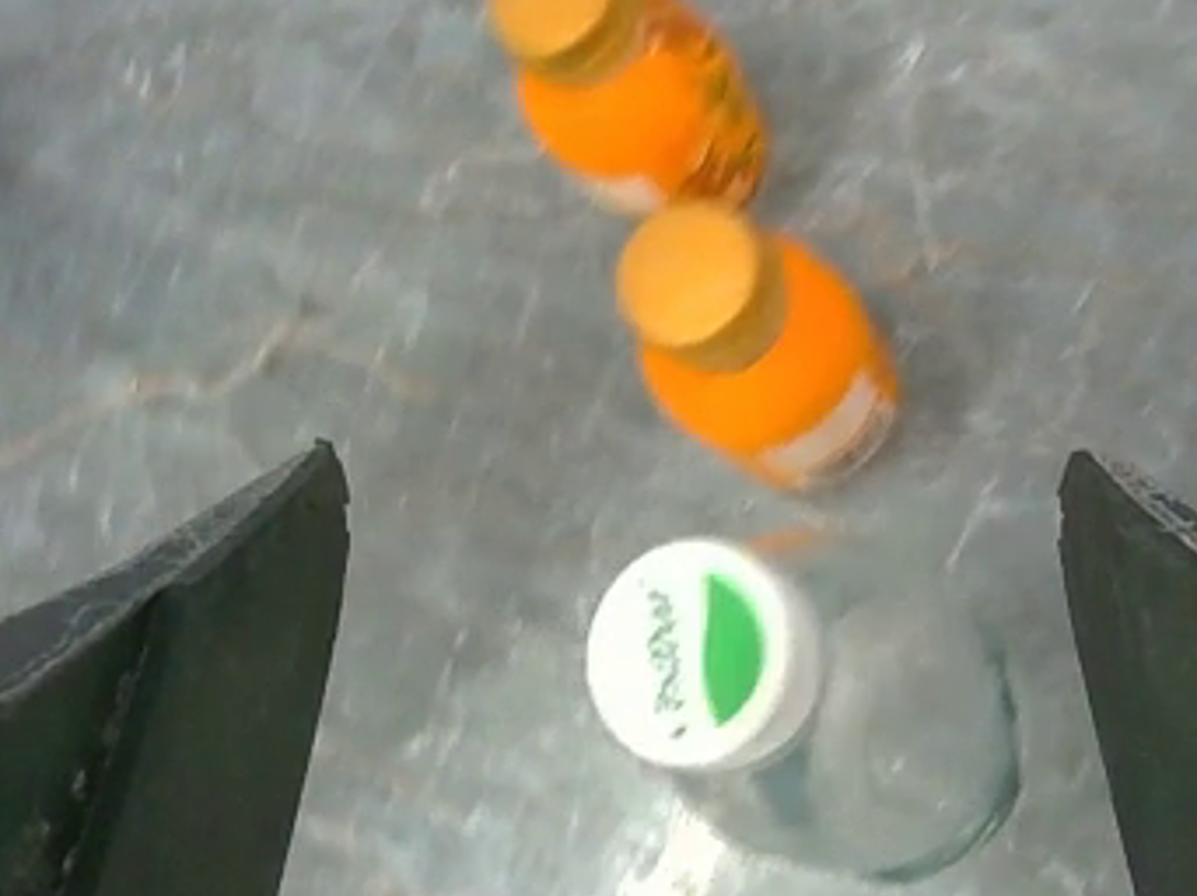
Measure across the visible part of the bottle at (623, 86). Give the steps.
Real size ~ 6.1 cm
Edge pixels: (553, 157), (694, 16)
Apparent size = sqrt((694 - 553)**2 + (157 - 16)**2) = 199 px
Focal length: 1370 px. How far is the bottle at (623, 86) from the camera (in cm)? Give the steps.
Distance from the camera = focal length * real size / apparent size = 1370 * 6.1 / 199 = 42.0 cm
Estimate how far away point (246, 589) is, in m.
0.118
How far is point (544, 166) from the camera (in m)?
0.511
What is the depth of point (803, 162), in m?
0.477
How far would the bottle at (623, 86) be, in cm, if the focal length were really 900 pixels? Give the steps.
Distance from the camera = focal length * real size / apparent size = 900 * 6.1 / 199 = 27.6 cm
